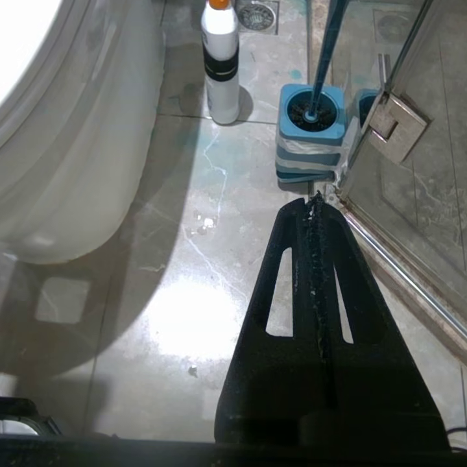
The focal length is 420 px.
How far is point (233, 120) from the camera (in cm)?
81.9
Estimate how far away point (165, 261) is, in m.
0.723
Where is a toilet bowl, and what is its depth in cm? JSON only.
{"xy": [4, 89], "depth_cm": 31.9}
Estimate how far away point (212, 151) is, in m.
0.799
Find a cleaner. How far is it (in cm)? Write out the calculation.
Position in the image: (221, 41)
Opposite edges: (204, 62), (238, 61)
Apparent span = √((238 - 204)² + (62 - 61)²) = 34 px
Physical span ≈ 5.4 cm
Depth = focal length · physical span / apparent span = 420 · 5.4 / 34 = 66.7 cm
